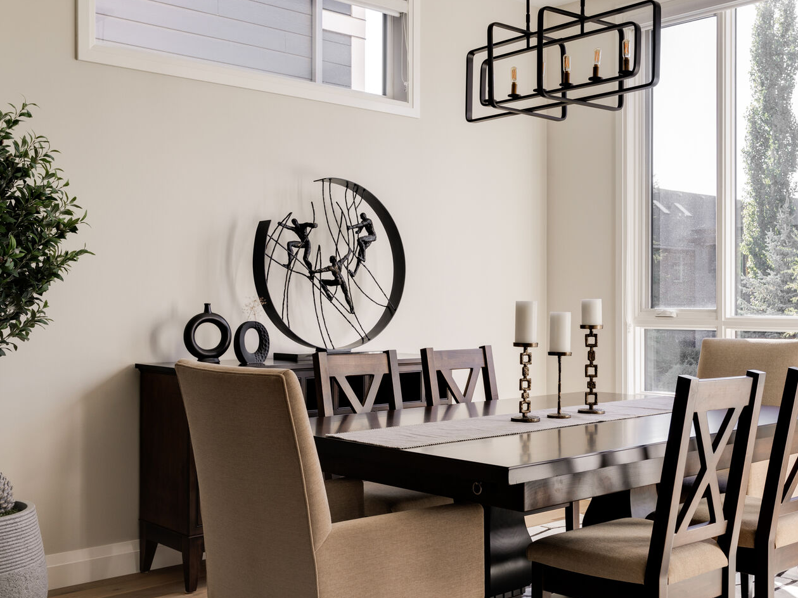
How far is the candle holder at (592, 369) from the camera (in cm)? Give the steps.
Edge pixels: (590, 324), (590, 414)
Physical span ≈ 30.3 cm
Span in the image = 414 - 324 = 90 px
Focal length ≈ 860 px
Distance = focal length * physical span / span in the image = 860 * 30.3 / 90 = 289.5 cm
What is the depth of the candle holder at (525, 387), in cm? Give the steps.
Edge pixels: (528, 343), (525, 422)
Physical span ≈ 24.8 cm
Span in the image = sqrt((528 - 525)^2 + (422 - 343)^2) = 79 px
Distance = focal length * physical span / span in the image = 860 * 24.8 / 79 = 270.0 cm
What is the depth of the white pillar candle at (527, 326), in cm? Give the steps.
Edge pixels: (525, 300), (525, 345)
Physical span ≈ 13.5 cm
Span in the image = 345 - 300 = 45 px
Distance = focal length * physical span / span in the image = 860 * 13.5 / 45 = 258.0 cm
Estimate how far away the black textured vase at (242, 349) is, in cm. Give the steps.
Edge pixels: (250, 320), (250, 364)
Physical span ≈ 18.5 cm
Span in the image = 364 - 320 = 44 px
Distance = focal length * physical span / span in the image = 860 * 18.5 / 44 = 361.6 cm
